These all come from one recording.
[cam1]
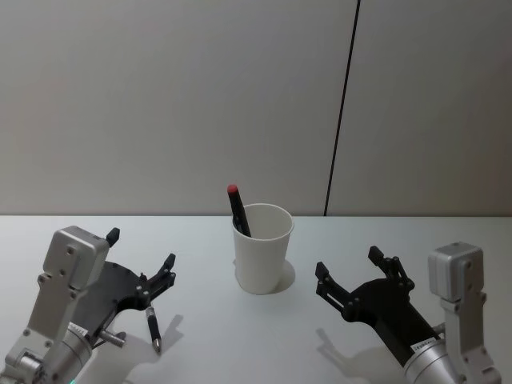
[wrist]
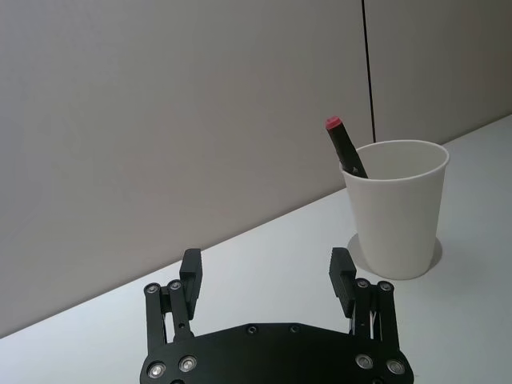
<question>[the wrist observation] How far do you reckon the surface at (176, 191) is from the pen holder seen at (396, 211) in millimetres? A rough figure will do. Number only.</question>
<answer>251</answer>
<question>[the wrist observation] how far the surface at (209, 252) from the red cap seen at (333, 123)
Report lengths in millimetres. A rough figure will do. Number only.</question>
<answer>244</answer>
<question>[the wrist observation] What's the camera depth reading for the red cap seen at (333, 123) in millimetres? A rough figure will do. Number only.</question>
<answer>254</answer>
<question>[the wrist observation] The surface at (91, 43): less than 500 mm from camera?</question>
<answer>Yes</answer>
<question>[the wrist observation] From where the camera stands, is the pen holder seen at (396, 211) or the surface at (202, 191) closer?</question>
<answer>pen holder seen at (396, 211)</answer>
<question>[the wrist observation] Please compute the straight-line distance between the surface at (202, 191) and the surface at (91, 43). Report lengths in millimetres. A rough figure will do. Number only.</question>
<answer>197</answer>
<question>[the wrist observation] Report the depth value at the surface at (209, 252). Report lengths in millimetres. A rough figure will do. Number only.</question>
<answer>415</answer>
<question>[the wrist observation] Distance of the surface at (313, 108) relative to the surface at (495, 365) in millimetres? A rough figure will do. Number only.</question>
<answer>327</answer>
